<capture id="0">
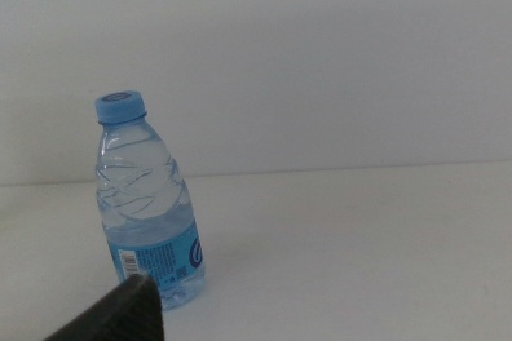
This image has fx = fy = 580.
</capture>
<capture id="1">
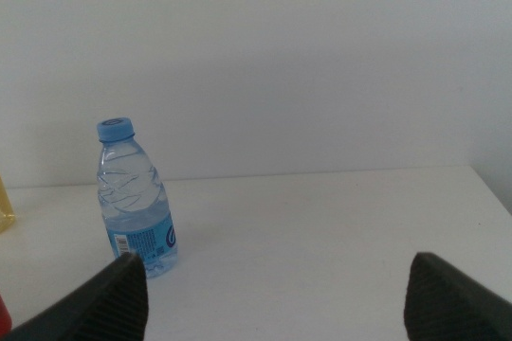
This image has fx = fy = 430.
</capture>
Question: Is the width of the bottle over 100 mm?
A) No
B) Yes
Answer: A) No

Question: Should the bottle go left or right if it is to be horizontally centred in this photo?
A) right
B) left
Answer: A) right

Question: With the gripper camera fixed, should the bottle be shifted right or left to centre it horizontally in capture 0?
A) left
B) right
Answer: B) right

